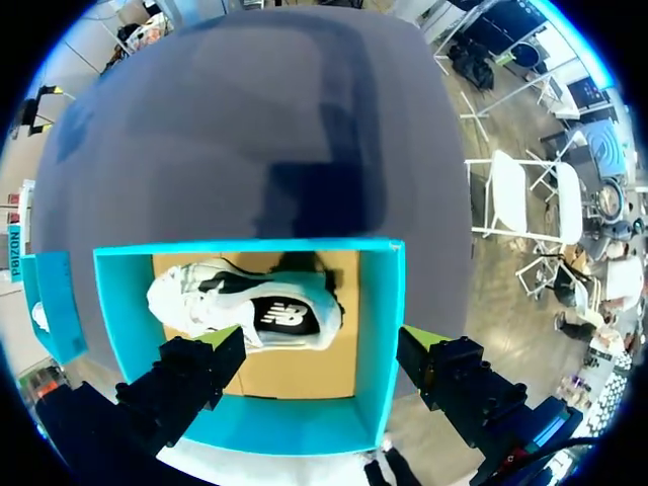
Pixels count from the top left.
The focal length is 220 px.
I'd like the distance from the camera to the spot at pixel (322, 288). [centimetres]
About 26.3 centimeters
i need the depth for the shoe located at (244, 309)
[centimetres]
About 20.4 centimeters
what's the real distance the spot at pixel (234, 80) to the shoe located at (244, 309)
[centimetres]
About 40.1 centimeters
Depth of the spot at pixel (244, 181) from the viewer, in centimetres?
About 30.4 centimeters
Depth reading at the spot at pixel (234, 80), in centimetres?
About 28.8 centimeters
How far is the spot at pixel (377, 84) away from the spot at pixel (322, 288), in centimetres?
About 38.2 centimeters
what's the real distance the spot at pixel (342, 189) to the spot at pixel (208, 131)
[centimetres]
About 25.7 centimeters
